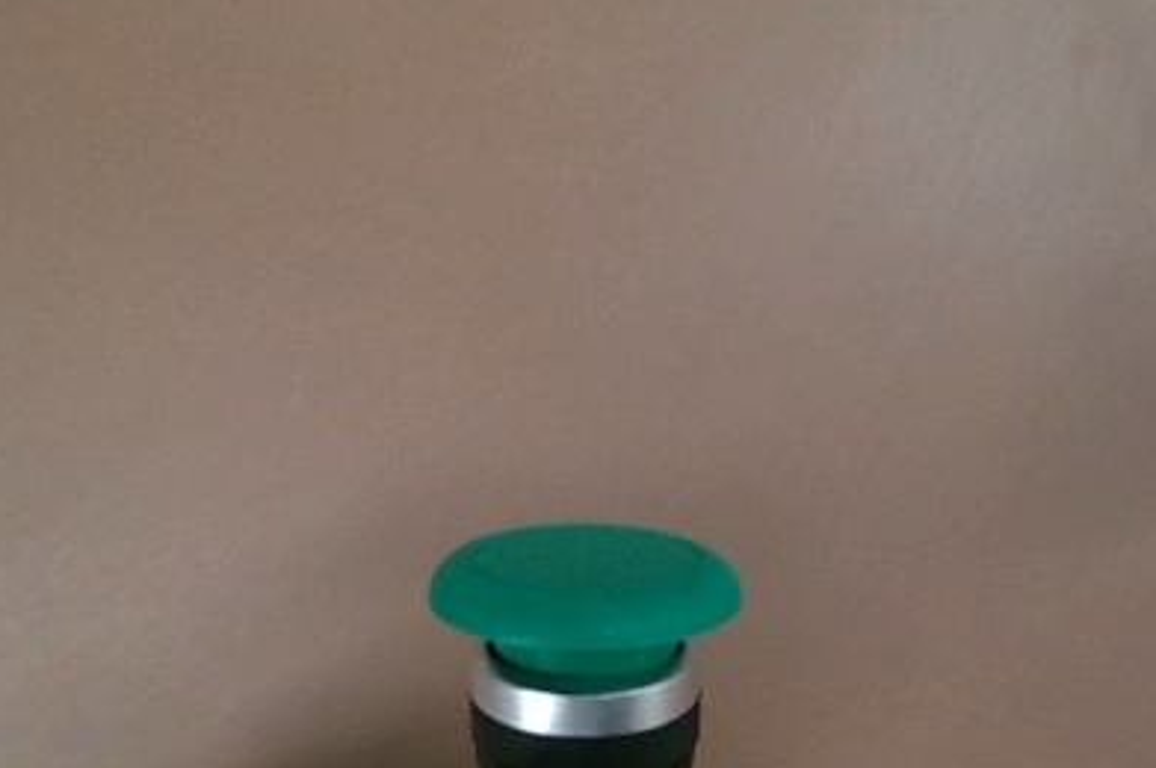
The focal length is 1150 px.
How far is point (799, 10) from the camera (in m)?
0.338
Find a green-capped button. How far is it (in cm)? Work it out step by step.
Pixel: (589, 607)
Opposite edges: (433, 607), (737, 607)
Apparent span = 737 − 433 = 304 px
Real span ≈ 3.9 cm
Depth = focal length × real span / apparent span = 1150 × 3.9 / 304 = 14.8 cm
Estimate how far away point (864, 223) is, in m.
0.348
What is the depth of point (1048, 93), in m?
0.338
